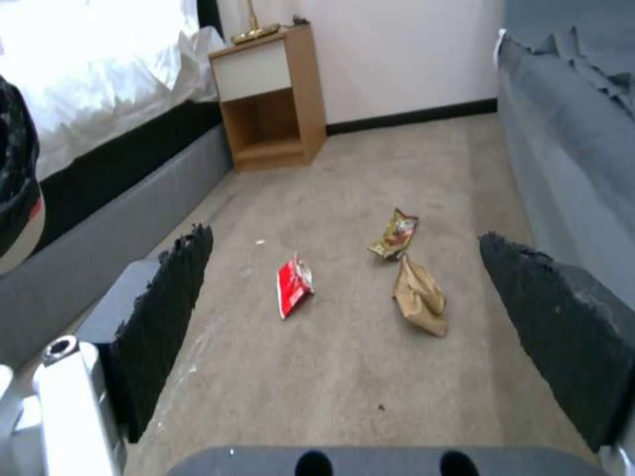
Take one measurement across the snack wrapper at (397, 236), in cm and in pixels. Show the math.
Real span ~ 7.2 cm
Edges: (386, 229), (408, 243)
Apparent span = sqrt((408 - 386)**2 + (243 - 229)**2) = 26 px
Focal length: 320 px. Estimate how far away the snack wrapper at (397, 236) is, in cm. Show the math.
Distance = focal length * real span / apparent span = 320 * 7.2 / 26 = 88.6 cm
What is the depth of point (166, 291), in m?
0.088
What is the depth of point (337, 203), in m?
1.167
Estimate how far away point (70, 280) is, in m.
0.959
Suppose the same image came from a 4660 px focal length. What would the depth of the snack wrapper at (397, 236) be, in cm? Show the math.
Distance = focal length * real span / apparent span = 4660 * 7.2 / 26 = 1290.5 cm
